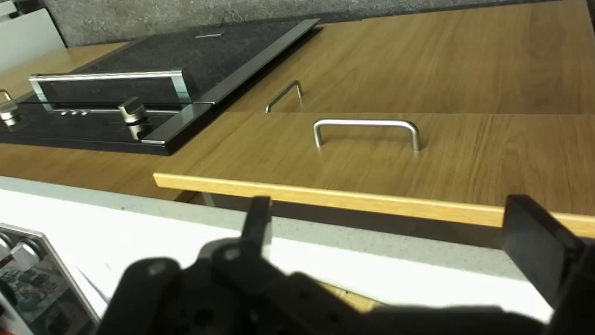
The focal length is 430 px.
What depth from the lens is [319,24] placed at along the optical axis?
109.9 centimetres

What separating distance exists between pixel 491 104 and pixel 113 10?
1.395 m

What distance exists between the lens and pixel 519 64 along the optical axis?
60.1cm

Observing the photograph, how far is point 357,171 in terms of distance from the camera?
1.375ft

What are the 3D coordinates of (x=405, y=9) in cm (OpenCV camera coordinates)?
(26.4, -38.9, 104.4)

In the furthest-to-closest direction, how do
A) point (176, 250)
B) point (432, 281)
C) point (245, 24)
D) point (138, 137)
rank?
1. point (245, 24)
2. point (138, 137)
3. point (176, 250)
4. point (432, 281)

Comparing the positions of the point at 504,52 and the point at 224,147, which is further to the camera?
the point at 504,52

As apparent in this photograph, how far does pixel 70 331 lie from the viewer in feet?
2.600

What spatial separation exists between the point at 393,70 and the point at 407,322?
2.083 feet

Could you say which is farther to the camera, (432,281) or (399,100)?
(399,100)

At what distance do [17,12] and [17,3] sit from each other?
0.185ft

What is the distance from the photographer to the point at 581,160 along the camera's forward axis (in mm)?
359

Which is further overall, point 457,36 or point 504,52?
point 457,36

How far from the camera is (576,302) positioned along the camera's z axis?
89 mm

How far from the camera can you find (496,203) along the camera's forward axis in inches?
13.16

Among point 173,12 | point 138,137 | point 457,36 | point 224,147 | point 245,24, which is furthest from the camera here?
point 173,12

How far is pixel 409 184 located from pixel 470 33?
497mm

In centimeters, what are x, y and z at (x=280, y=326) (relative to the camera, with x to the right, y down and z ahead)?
(-0.4, 3.3, 9.2)

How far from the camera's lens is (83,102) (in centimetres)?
84.6

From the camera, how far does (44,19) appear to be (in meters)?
1.617

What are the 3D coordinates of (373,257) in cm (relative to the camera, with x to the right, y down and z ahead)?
(6.0, 7.2, 34.4)

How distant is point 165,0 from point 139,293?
1440mm

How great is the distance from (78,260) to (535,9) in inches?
34.62
